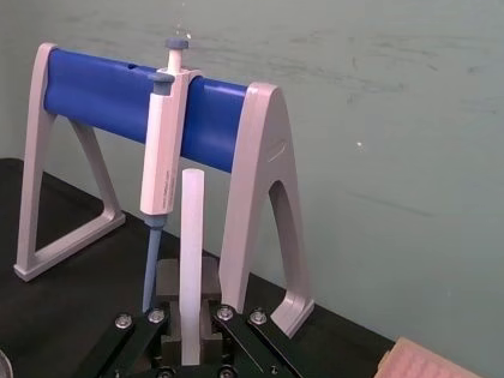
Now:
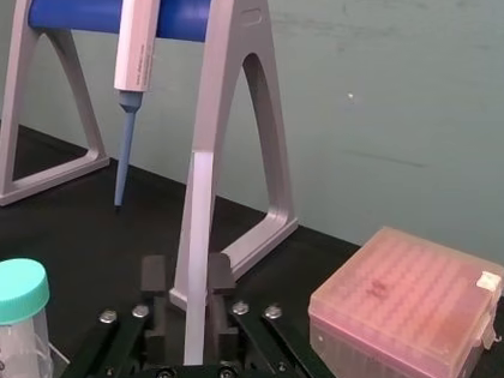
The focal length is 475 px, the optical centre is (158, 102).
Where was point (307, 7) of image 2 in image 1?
[317, 57]
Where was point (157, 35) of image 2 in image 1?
[181, 155]
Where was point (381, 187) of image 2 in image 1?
[387, 231]
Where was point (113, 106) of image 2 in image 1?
hidden
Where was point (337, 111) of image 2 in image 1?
[346, 157]
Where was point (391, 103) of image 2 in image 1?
[399, 155]
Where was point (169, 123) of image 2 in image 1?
hidden
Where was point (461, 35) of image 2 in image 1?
[471, 99]
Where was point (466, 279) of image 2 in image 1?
out of view
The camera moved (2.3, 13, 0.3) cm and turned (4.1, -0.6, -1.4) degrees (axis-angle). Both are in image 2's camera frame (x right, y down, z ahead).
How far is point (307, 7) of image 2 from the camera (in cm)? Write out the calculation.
Same point in image 1: (317, 57)
Lens distortion: small
Corrected for the turn = (317, 57) rotated by (-4.1, 0.6, 1.4) degrees = (323, 95)
Shift in y = 95 - 7 = 88 px
Pixels from centre = 95 - 102 = -7 px
Depth = (focal length * move down - pixels from centre * move ahead) / shift = (475 * 13 - (-7) * 0.3) / 88 = (6175 - (-2.1)) / 88 = 6177.1 / 88 = 70.2 cm
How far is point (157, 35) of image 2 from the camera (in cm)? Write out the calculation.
Same point in image 1: (181, 155)
Lens distortion: small
Corrected for the turn = (181, 155) rotated by (-4.1, 0.6, 1.4) degrees = (185, 190)
Shift in y = 190 - 35 = 155 px
Pixels from centre = 190 - 102 = 88 px
Depth = (focal length * move down - pixels from centre * move ahead) / shift = (475 * 13 - 88 * 0.3) / 155 = (6175 - 26.4) / 155 = 6148.6 / 155 = 39.7 cm
